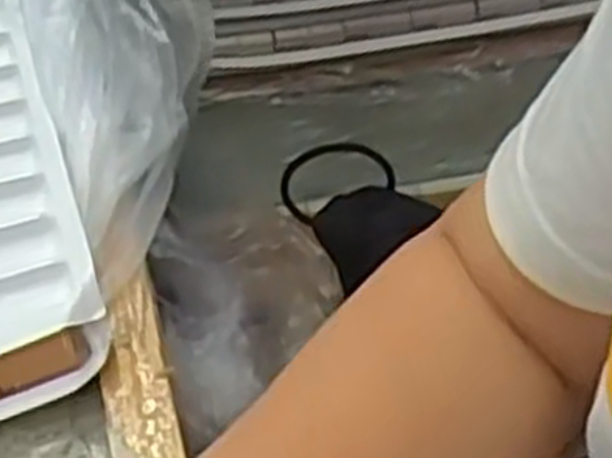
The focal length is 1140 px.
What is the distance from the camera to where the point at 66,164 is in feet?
1.816

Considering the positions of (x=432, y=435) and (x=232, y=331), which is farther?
(x=232, y=331)

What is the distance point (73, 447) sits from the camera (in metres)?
0.495

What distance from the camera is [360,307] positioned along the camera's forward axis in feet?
1.307

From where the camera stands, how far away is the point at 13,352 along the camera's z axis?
19.23 inches

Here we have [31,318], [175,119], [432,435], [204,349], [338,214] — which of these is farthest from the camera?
[204,349]

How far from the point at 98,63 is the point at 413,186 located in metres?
0.550

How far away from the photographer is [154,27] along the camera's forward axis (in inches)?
26.13

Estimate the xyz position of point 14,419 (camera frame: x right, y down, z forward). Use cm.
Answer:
(-12.3, 8.1, 49.6)

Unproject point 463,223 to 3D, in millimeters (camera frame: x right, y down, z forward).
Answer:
(57, -2, 406)

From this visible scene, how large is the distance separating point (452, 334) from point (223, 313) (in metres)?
0.529

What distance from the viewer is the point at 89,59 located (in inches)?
22.83

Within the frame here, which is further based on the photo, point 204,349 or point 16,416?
point 204,349

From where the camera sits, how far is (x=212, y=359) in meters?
0.874

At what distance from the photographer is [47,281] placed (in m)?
0.508

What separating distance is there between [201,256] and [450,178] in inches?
11.56

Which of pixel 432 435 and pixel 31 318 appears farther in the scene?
pixel 31 318

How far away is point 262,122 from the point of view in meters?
0.961

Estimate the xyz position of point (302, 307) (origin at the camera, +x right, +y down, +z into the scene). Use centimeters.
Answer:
(-0.2, 6.6, 96.6)

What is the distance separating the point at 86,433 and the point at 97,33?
0.702 feet

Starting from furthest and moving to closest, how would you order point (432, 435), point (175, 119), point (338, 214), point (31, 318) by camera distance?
point (338, 214) → point (175, 119) → point (31, 318) → point (432, 435)

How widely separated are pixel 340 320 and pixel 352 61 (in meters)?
0.586

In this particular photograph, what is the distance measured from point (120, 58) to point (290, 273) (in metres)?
0.409
